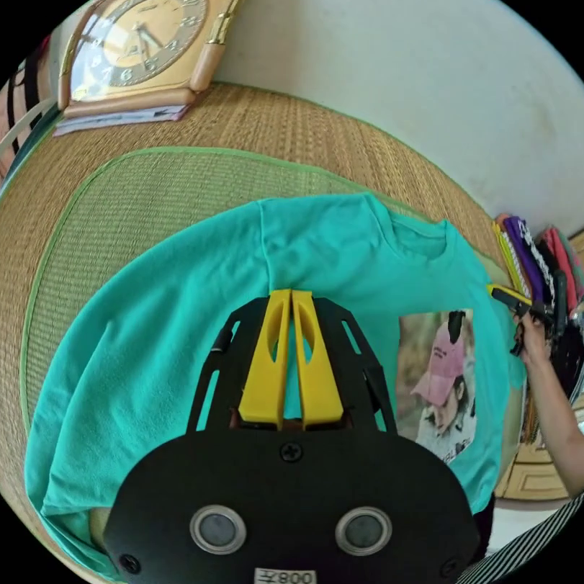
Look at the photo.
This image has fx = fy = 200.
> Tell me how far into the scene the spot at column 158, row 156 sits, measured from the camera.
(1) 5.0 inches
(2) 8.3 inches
(2) 8.3 inches
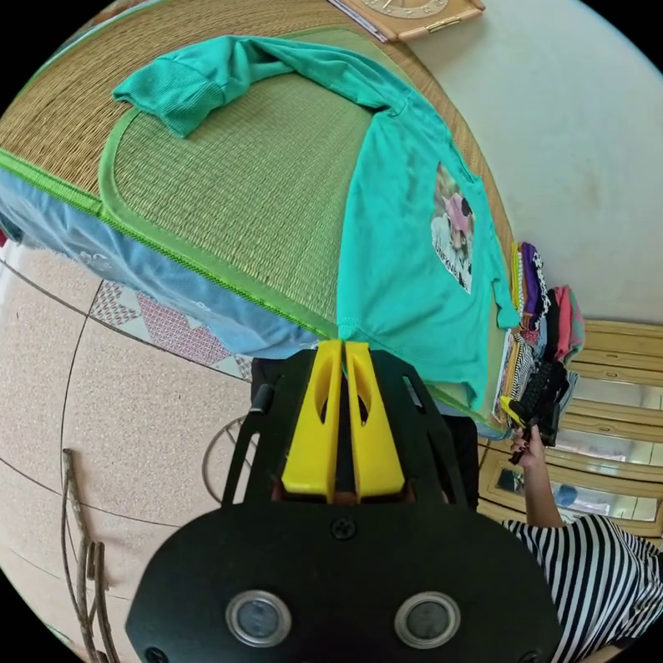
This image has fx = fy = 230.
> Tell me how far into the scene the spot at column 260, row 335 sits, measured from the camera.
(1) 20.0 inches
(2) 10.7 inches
(2) 10.7 inches
